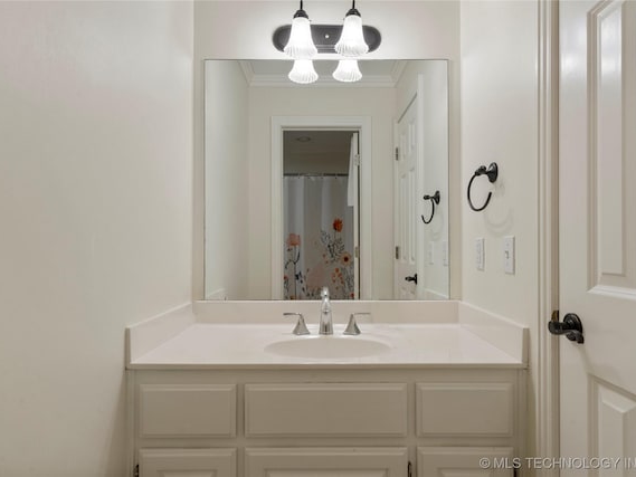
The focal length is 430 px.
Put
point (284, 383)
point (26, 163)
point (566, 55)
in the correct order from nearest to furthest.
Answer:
1. point (26, 163)
2. point (566, 55)
3. point (284, 383)

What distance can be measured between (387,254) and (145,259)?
3.13 ft

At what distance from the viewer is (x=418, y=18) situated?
5.90ft

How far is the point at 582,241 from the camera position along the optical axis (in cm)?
96

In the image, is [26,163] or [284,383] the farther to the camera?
[284,383]

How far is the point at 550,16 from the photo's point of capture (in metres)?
1.07

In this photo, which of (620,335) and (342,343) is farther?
(342,343)

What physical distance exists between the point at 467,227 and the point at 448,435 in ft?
2.62

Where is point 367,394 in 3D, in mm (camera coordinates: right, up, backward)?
(136, -431, -1193)

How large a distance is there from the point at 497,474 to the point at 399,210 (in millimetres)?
1007

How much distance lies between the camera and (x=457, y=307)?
5.72 ft

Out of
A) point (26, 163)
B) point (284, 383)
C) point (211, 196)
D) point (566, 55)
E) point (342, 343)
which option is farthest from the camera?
point (211, 196)

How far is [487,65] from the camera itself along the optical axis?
58.3 inches

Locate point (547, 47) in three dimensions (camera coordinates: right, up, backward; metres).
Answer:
(0.57, 0.48, -1.08)

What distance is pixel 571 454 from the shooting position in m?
1.02

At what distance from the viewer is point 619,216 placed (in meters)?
0.85

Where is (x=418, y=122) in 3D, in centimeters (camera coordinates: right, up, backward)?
(42, 49, -181)

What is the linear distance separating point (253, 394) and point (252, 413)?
0.05m

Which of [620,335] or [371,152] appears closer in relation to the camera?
[620,335]

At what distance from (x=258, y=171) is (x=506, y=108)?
1.00 metres

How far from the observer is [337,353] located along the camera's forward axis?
154cm

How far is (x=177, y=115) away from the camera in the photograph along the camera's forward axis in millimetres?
1611

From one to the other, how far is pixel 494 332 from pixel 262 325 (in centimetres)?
88
